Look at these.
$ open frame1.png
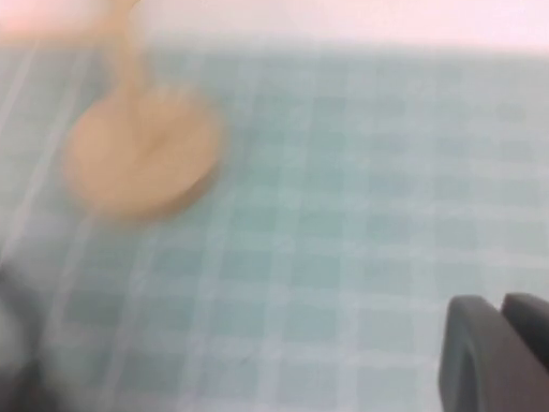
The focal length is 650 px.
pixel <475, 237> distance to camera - 0.417 meters
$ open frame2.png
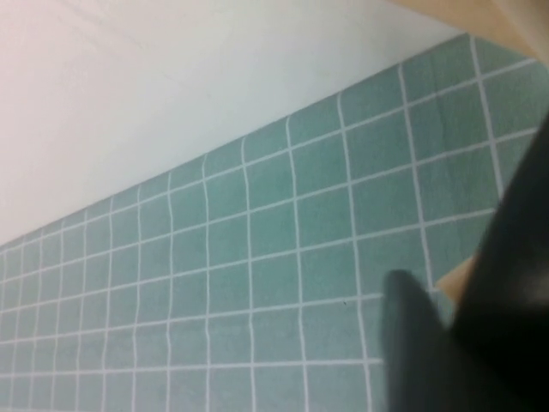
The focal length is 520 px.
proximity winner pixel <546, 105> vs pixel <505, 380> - pixel <505, 380>
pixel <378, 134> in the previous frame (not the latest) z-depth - 0.475 meters
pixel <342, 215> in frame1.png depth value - 0.427 meters
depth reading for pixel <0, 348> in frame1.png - 0.362 meters
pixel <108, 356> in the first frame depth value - 0.359 meters
